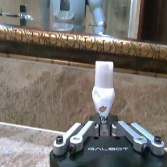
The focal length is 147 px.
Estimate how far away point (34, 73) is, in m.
0.341
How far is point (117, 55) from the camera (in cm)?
31.9
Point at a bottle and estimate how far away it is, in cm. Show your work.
Pixel: (102, 91)
Edges: (93, 98), (114, 98)
Size in pixels = 114 - 93 = 21 px
True size ≈ 3.1 cm
Depth = focal length * true size / size in pixels = 147 * 3.1 / 21 = 21.7 cm
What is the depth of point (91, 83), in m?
0.335
